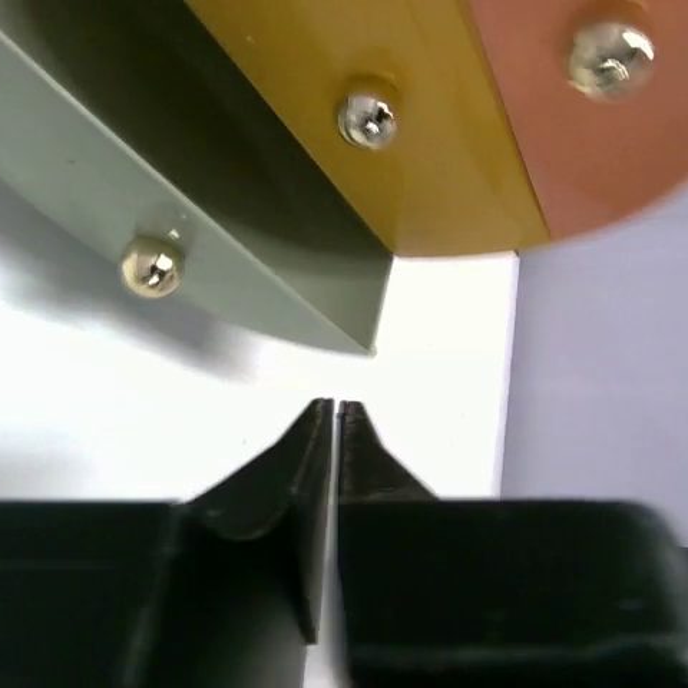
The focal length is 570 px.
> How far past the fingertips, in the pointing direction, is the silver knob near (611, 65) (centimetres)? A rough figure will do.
7 cm in the pointing direction.
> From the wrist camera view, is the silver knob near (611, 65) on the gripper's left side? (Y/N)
N
